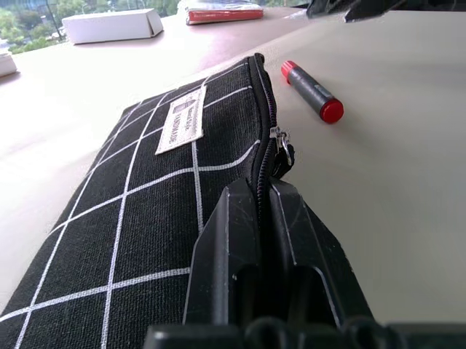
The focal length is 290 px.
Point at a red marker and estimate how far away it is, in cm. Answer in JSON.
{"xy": [314, 94], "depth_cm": 19.7}
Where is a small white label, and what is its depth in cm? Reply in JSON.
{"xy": [182, 130], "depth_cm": 14.6}
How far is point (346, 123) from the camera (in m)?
0.206
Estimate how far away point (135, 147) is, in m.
0.159
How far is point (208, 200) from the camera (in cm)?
10.8
